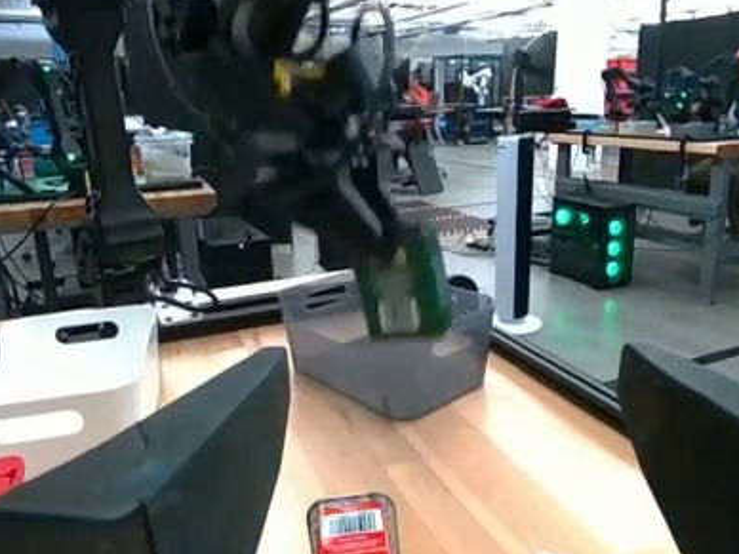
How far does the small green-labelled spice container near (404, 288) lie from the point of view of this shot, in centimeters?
That's 41.0 cm.
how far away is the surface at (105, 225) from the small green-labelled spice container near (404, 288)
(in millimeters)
Close to 406 mm.
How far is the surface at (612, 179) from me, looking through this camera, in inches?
Roughly 150.4 in from the viewpoint.
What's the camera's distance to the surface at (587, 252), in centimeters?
The depth is 375.5 cm.
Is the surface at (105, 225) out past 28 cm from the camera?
yes
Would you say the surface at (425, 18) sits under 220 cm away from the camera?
no
